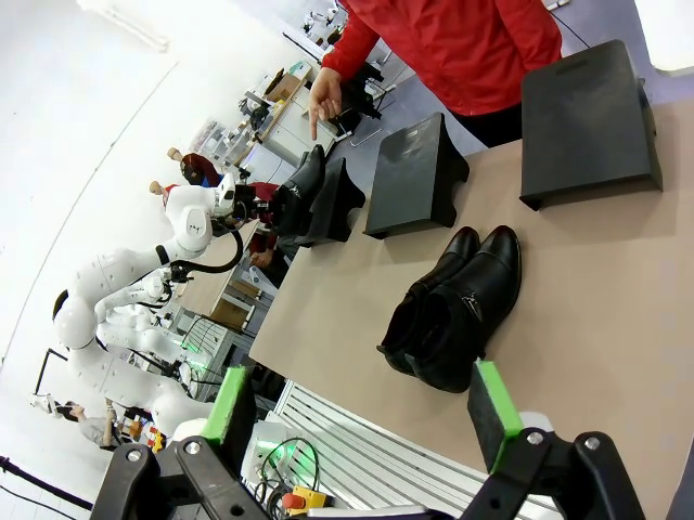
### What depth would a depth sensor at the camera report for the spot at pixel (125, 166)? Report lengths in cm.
437.9cm

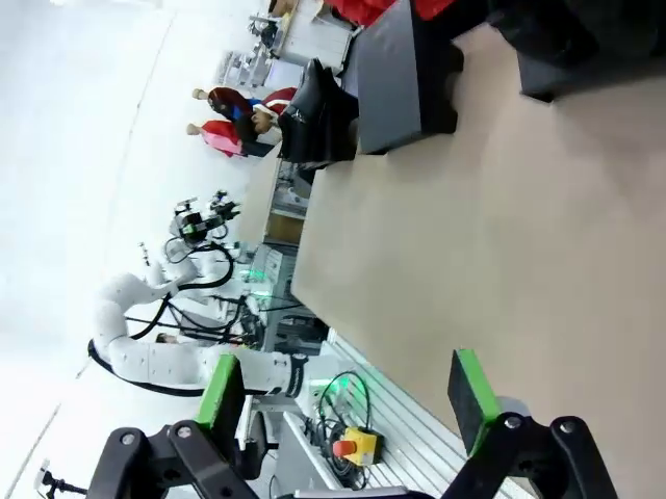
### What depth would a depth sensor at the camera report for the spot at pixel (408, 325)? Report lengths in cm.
55.9cm

